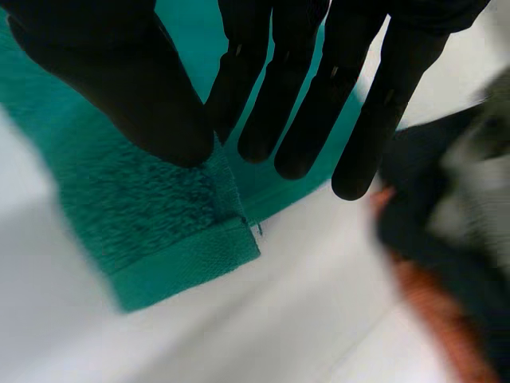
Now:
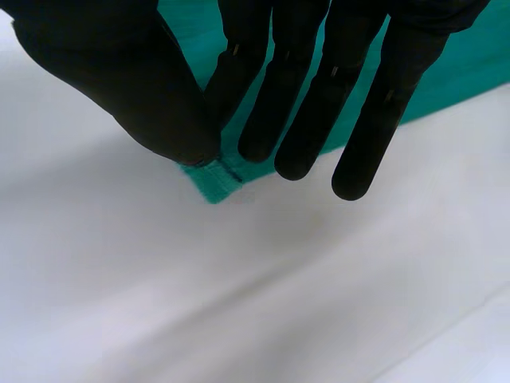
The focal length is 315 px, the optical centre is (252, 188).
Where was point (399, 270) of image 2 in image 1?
[256, 339]
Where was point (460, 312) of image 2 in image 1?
[324, 368]
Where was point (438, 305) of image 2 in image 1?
[301, 366]
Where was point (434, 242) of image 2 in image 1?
[290, 302]
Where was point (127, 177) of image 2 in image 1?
out of view
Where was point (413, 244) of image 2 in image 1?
[268, 308]
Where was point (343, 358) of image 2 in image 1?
out of view
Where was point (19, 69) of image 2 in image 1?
out of view
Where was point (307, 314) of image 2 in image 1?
out of view
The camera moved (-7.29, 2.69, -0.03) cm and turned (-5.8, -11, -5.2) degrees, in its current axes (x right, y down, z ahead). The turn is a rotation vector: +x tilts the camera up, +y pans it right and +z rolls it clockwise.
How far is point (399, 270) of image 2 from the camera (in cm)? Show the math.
Same point in image 1: (256, 339)
Lens distortion: small
Without the rotation = (256, 339) rotated by (5.8, 11, 5.2) degrees = (304, 306)
Disparity in x = 304 - 399 = -95 px
Pixels from centre = 304 - 252 = 52 px
Depth = (focal length * move right - pixels from centre * move ahead) / disparity = (315 * (-7.29) - 52 * (-0.03)) / (-95) = (-2296.35 - (-1.56)) / (-95) = -2294.79 / (-95) = 24.2 cm
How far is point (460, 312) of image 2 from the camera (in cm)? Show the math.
Same point in image 1: (324, 368)
Lens distortion: small
Without the rotation = (324, 368) rotated by (5.8, 11, 5.2) degrees = (370, 345)
Disparity in x = 370 - 460 = -90 px
Pixels from centre = 370 - 252 = 118 px
Depth = (focal length * move right - pixels from centre * move ahead) / disparity = (315 * (-7.29) - 118 * (-0.03)) / (-90) = (-2296.35 - (-3.54)) / (-90) = -2292.81 / (-90) = 25.5 cm
